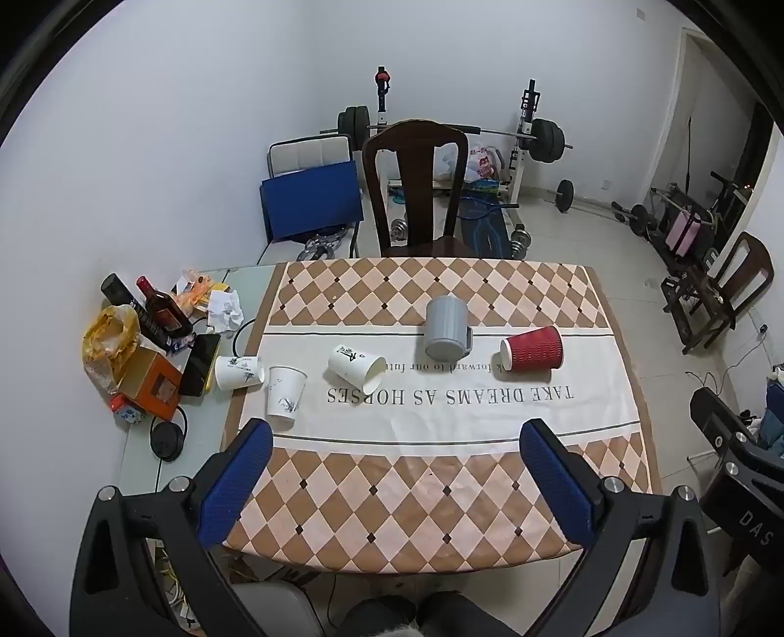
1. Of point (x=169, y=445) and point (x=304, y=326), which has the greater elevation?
Point (x=169, y=445).
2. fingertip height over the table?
38.0 centimetres.
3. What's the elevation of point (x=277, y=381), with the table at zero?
6.4 centimetres.
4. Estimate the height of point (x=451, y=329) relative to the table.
7.2 centimetres.
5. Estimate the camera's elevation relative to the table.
50.7 centimetres.
